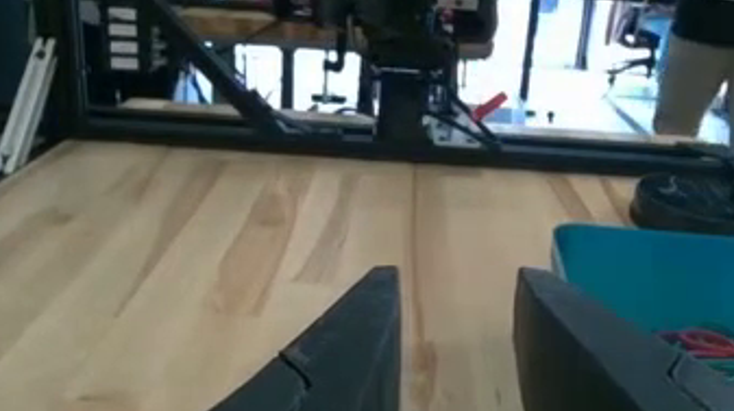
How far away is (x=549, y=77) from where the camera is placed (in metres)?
4.269

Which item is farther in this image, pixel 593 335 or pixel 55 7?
pixel 55 7

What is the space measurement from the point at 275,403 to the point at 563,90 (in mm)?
4287

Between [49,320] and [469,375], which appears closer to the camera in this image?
[469,375]

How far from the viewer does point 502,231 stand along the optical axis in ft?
1.980

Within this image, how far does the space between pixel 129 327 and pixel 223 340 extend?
0.059 metres

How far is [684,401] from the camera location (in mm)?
66

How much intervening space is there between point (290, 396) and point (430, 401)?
13.16 inches

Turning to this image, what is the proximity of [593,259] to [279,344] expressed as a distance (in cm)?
20.6

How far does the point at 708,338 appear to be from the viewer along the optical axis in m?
0.437

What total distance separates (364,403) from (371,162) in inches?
27.59

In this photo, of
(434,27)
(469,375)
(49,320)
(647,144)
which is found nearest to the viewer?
(469,375)

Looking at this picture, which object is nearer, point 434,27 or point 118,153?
point 434,27

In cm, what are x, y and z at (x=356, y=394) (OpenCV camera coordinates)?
(-0.1, 1.8, 6.8)

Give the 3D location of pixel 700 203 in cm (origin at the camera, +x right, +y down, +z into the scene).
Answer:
(29.6, -0.2, 61.4)

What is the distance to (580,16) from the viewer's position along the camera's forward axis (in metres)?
4.155

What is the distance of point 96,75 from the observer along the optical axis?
82.6 cm

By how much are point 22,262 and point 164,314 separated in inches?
5.08

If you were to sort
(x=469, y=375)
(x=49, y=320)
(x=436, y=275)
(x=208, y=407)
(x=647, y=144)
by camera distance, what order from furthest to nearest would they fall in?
(x=647, y=144) > (x=436, y=275) > (x=49, y=320) > (x=469, y=375) > (x=208, y=407)

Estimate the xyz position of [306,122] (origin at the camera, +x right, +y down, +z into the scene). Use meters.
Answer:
(-0.068, -0.094, 0.807)

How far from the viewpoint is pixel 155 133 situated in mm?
770

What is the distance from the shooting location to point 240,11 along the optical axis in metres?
1.791

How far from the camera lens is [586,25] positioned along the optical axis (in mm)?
4143
